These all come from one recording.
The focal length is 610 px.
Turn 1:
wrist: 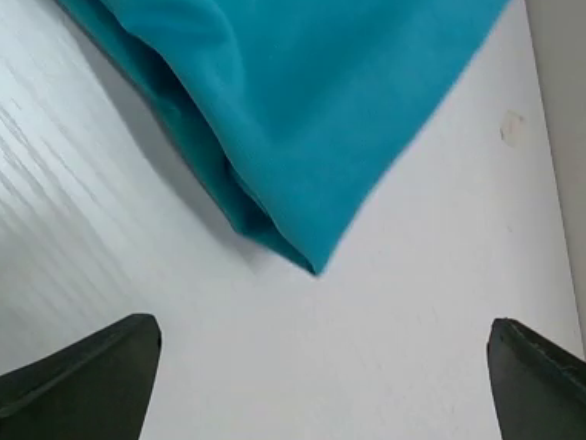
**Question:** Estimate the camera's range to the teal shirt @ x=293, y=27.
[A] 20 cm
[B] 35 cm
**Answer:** A

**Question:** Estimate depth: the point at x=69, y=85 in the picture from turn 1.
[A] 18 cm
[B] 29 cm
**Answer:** A

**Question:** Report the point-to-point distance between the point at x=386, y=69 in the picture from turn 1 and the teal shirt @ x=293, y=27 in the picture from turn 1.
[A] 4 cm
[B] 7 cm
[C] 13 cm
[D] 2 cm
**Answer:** A

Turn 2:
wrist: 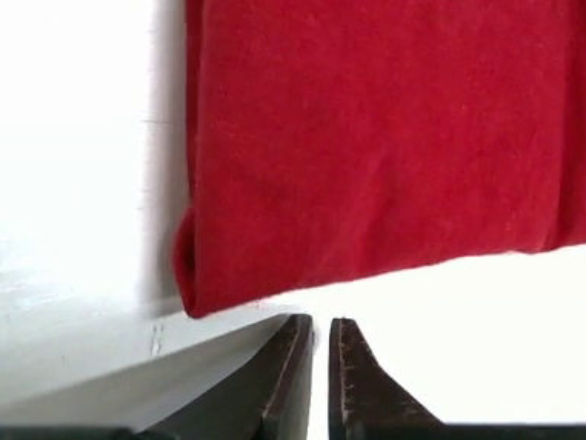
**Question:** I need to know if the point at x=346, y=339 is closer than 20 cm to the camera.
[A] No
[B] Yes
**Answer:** B

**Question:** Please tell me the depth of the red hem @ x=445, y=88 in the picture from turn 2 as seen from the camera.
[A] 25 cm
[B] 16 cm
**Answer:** B

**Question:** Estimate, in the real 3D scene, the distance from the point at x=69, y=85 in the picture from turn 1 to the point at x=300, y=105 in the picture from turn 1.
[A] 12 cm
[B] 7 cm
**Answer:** B

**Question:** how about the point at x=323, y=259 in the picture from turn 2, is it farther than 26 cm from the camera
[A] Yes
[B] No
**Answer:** B

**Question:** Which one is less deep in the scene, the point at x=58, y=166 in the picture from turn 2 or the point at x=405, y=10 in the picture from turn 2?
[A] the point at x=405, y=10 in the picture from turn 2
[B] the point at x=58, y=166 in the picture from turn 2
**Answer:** B

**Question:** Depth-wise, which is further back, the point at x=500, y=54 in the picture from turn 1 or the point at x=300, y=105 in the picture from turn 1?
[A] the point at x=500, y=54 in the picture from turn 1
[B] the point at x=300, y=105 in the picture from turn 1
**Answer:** A

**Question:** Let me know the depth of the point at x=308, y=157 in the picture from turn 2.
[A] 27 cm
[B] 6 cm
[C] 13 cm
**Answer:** C

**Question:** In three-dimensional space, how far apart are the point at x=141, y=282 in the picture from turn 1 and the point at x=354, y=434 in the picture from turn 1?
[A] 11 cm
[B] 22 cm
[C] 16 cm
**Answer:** C

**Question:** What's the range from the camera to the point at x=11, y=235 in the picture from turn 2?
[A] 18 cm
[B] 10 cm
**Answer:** B

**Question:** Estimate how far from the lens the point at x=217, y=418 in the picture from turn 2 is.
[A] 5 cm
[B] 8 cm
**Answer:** B

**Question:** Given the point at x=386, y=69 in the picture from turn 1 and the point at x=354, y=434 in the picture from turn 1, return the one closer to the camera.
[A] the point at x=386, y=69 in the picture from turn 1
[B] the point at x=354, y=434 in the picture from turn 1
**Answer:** A

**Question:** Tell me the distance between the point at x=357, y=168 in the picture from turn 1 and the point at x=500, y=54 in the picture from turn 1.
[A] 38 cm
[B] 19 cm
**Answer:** B

